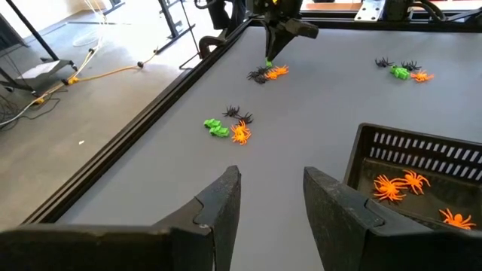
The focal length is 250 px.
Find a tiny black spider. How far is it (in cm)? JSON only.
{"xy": [410, 66], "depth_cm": 44.8}
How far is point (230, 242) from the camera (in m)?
0.08
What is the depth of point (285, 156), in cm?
35.9
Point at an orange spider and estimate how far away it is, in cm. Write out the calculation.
Pixel: (388, 189)
Endpoints: (375, 187), (405, 187)
Size in the image = 405 - 375 = 30 px
Real size ≈ 3.4 cm
Distance = focal length · real size / size in the image = 250 · 3.4 / 30 = 28.3 cm
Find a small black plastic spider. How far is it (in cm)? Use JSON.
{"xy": [382, 63], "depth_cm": 47.1}
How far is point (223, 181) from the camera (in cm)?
8.9
